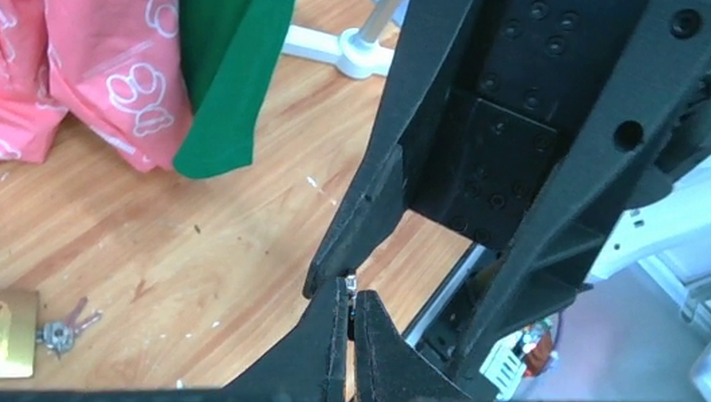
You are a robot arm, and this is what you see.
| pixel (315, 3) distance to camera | 761 mm. |
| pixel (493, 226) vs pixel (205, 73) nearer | Pixel (493, 226). |
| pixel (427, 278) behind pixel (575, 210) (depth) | 487 mm. |
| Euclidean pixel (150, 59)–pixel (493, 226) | 289 mm. |
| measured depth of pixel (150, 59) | 400 mm. |
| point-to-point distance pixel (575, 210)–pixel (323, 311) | 75 mm. |
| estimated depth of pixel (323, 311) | 120 mm. |
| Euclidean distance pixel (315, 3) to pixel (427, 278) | 385 mm. |
